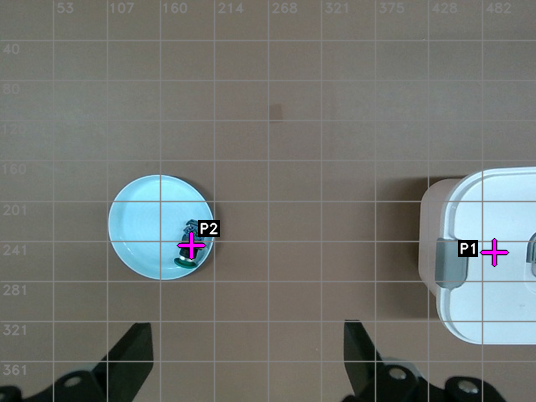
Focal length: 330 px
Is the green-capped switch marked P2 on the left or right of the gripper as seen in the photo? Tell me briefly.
Horizontally, the green-capped switch marked P2 is offset from the gripper to the left.
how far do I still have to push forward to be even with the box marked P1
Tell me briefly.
The approach depth from the fingertips to the box marked P1 is about 9.6 inches.
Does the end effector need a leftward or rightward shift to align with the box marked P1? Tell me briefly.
To bring the tool in line with the box marked P1, nudge it right.
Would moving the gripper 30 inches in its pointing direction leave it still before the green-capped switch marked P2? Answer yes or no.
no
